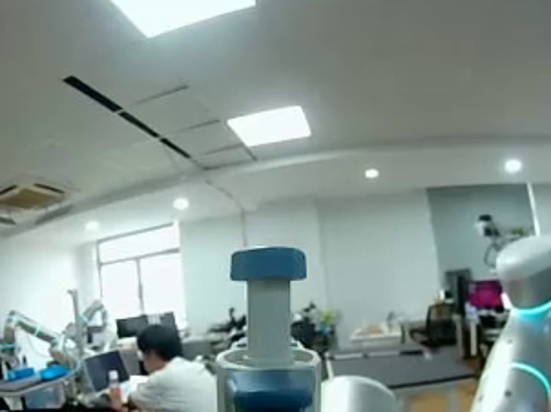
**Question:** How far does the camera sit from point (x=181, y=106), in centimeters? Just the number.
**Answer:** 275.8

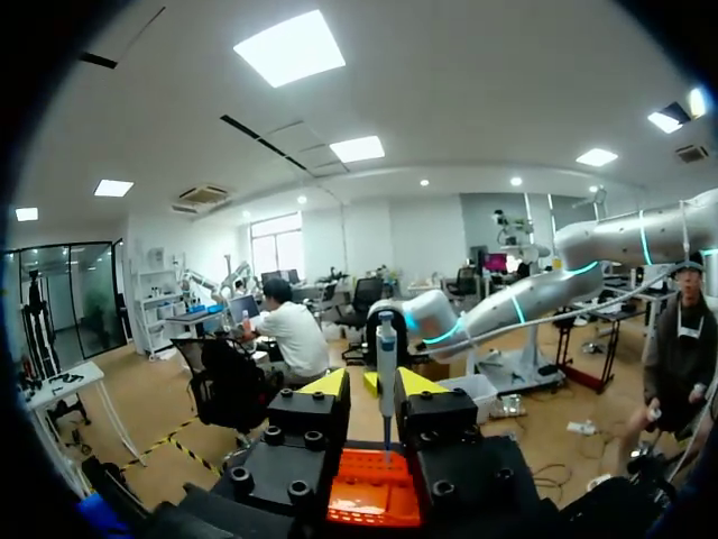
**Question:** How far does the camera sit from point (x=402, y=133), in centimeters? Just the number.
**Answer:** 233.4

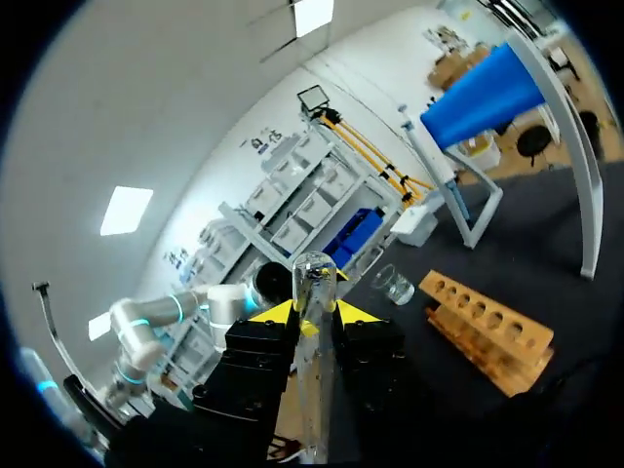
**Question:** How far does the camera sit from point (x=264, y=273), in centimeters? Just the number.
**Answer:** 35.9

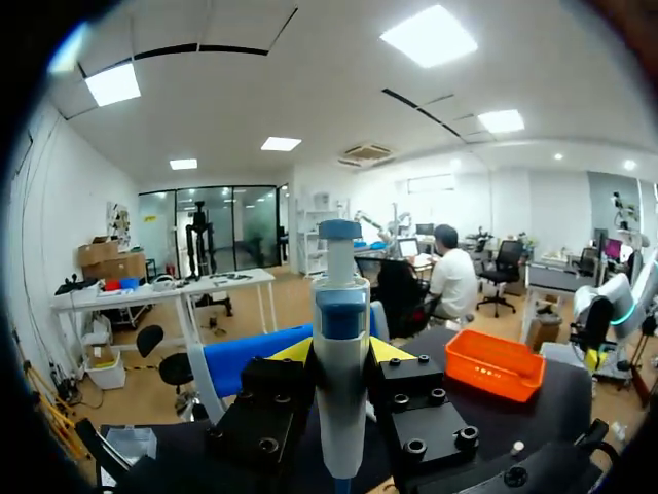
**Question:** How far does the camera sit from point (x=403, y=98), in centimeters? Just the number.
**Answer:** 193.3

